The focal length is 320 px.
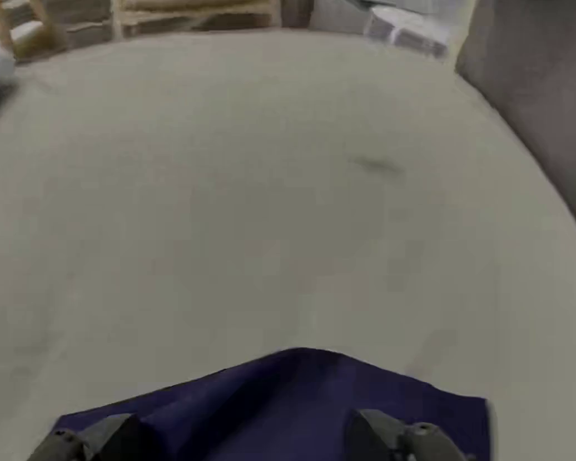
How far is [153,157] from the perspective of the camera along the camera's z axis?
215mm

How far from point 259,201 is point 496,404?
0.188 metres

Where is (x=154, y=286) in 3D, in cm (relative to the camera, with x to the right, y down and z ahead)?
(-6.9, 2.8, 15.2)

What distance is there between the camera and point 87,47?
1.216ft

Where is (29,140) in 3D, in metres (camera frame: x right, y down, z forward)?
(-0.232, -0.094, 0.221)

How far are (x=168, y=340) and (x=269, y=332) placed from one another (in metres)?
0.049

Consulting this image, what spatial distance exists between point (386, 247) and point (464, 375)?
0.088 m

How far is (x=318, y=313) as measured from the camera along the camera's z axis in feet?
0.513

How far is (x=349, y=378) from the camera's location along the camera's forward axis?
0.133 m

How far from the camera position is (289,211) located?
197 mm

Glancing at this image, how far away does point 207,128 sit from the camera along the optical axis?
0.243 m

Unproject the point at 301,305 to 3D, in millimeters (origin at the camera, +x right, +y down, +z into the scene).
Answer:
(7, 38, 158)

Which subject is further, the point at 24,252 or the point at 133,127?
the point at 133,127

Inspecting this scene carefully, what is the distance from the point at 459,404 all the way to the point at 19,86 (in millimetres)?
552

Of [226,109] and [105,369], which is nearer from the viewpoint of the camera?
[105,369]

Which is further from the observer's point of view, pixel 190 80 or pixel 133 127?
pixel 190 80

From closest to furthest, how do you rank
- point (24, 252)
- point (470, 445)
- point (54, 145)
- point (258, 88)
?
point (470, 445)
point (24, 252)
point (54, 145)
point (258, 88)

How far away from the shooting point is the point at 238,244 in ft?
0.576

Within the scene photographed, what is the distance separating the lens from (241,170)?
0.215 meters

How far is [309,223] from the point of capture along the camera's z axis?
0.633 ft

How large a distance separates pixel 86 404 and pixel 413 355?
0.163 m

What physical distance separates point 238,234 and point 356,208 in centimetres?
8.0

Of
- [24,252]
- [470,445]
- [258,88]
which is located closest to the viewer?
[470,445]
